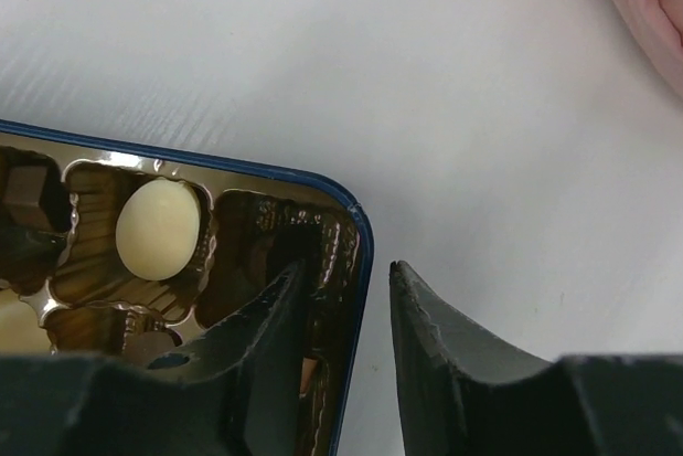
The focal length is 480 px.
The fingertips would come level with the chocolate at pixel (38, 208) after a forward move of 19 millimetres.
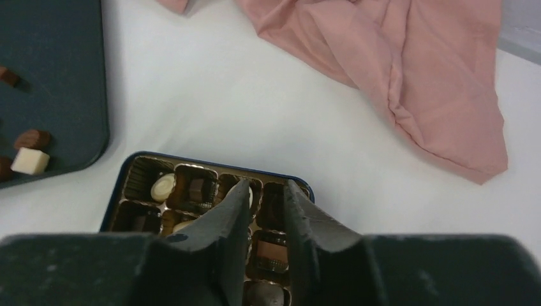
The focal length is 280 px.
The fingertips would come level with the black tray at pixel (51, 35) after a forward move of 287 millimetres.
